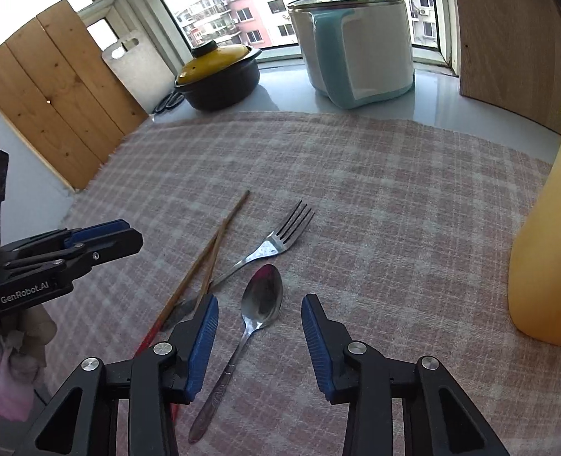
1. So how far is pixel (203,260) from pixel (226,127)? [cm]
Around 22.7 cm, point to point.
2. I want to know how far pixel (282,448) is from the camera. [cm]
I'd estimate 12.4 cm.
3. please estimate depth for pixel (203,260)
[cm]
Pixel (203,260) sits about 23.3 cm away.
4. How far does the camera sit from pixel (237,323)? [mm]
189 mm.
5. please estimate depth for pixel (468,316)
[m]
The camera is 0.138 m from pixel (468,316).
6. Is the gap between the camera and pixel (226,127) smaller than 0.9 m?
yes
